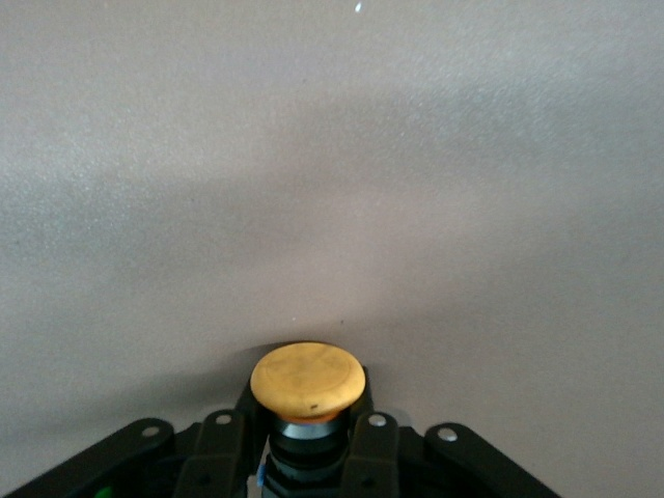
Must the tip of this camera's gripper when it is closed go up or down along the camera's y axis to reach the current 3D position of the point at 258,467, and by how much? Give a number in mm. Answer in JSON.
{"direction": "down", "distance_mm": 18}

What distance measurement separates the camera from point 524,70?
0.14m

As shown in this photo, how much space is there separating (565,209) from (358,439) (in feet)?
0.37

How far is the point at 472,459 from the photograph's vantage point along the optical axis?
100 millimetres

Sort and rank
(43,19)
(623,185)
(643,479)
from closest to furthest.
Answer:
(43,19)
(623,185)
(643,479)

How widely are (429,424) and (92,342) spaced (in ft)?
0.45

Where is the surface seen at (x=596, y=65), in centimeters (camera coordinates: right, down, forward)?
(9.0, -6.5, 13.8)

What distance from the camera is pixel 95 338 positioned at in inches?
5.94

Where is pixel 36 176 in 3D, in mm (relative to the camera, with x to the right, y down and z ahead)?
(-102, -26, 136)

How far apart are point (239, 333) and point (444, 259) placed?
0.08 meters

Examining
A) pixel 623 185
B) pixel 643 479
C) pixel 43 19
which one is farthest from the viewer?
pixel 643 479

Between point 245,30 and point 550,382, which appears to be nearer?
point 245,30

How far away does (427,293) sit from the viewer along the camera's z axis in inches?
6.08

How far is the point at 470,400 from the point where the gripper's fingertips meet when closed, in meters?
0.07

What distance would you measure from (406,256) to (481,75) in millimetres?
68

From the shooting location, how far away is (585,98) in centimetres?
14.1

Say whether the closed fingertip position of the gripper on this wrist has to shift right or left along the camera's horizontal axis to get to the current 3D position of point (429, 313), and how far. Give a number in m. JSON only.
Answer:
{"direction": "right", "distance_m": 0.047}

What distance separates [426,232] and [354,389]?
0.202 feet

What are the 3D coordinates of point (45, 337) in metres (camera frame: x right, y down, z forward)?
(-0.109, 0.032, 0.150)

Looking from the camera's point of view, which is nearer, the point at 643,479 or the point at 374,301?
the point at 374,301

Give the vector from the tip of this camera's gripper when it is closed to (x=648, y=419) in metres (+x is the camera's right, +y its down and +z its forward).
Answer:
(0.147, 0.010, 0.010)

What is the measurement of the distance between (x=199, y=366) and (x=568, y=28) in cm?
17.9

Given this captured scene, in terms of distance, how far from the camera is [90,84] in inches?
5.13

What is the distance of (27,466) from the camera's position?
6.37 inches

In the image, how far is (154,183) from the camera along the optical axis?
0.14 meters

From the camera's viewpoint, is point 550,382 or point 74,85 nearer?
point 74,85

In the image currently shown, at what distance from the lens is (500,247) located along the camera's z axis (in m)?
0.15
